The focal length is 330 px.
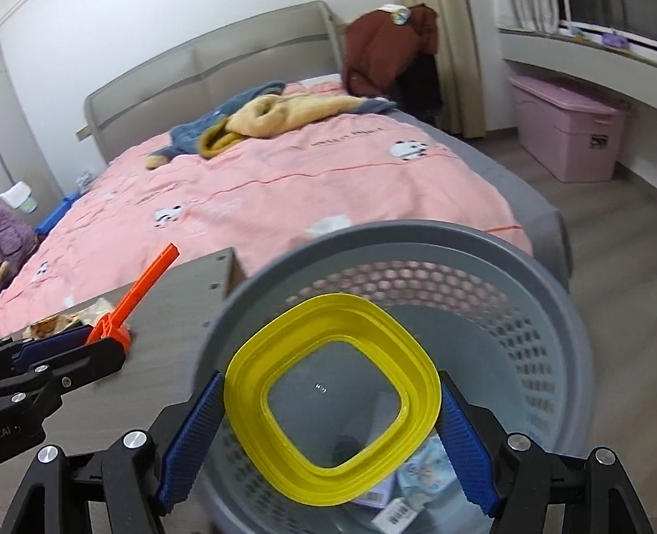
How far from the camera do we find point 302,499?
3.52 inches

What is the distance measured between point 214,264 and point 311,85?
1.676 m

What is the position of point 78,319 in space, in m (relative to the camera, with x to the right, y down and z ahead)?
(-0.308, 0.059, 0.316)

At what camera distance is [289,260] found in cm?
27.3

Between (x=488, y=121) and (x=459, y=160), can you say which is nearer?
(x=459, y=160)

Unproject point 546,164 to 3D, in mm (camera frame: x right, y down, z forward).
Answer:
(1224, -599, 1494)

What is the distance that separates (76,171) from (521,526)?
10.275ft

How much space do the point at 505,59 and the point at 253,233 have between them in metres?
2.057

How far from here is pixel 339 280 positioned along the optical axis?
0.292 m

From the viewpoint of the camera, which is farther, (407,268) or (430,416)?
(407,268)

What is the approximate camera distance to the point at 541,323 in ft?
0.604

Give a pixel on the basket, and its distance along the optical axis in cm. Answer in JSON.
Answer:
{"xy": [515, 279], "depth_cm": 20.7}

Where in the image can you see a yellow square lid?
(333, 397)

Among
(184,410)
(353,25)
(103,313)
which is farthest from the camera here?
(353,25)

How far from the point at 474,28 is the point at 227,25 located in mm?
1585

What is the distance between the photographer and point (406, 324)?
0.316 metres

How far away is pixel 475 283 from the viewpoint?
24.7cm

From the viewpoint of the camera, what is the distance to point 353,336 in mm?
134

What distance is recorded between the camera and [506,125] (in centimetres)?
183.1
